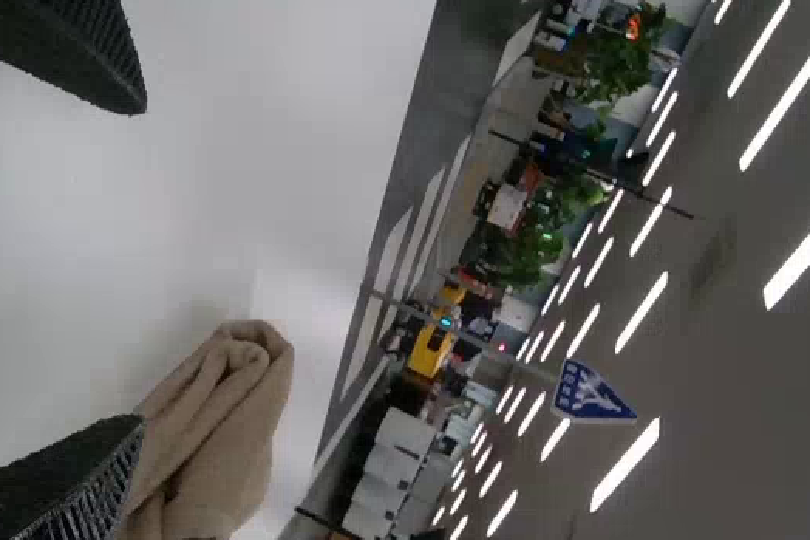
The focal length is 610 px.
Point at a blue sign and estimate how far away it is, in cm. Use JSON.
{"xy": [583, 396], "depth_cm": 354.3}
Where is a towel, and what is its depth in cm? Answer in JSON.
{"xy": [212, 415], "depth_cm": 38.0}
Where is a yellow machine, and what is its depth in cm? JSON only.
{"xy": [428, 365], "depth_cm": 775.8}
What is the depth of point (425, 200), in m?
5.918
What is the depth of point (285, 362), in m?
0.416
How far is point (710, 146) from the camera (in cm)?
763.5
